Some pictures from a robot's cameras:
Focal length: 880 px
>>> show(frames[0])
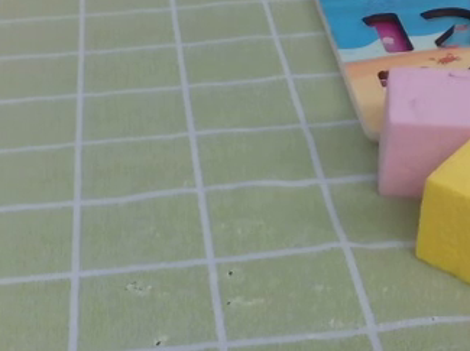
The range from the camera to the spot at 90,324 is 11.7 in.
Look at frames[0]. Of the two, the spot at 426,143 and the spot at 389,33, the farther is the spot at 389,33.
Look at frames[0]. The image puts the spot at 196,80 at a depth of 17.0 in.
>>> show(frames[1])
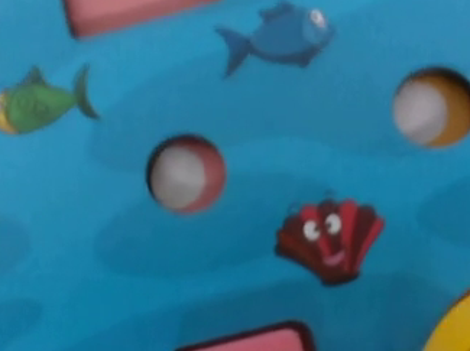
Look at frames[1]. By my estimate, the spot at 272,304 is 5.2 in from the camera.
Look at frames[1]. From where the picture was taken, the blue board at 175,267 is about 5.3 in away.
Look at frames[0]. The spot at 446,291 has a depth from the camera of 12.1 in.
